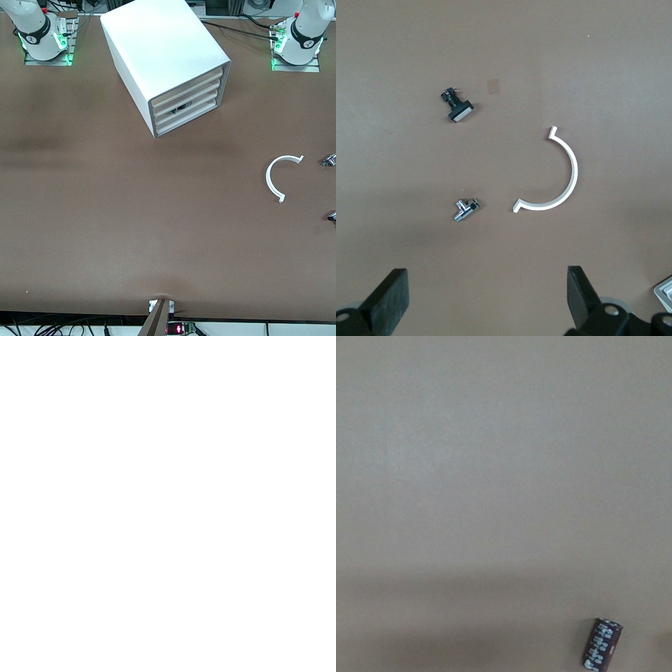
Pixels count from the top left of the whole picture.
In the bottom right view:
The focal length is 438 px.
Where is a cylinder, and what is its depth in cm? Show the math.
Location: (602, 645)
Endpoints: (591, 669), (610, 620)
Apparent size = sqrt((610 - 591)^2 + (669 - 620)^2) = 53 px
Actual size: about 6.3 cm
Distance from the camera = focal length * actual size / apparent size = 438 * 6.3 / 53 = 52.1 cm
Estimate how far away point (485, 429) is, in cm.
50.1
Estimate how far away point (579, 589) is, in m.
0.530
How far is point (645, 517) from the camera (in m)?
0.518
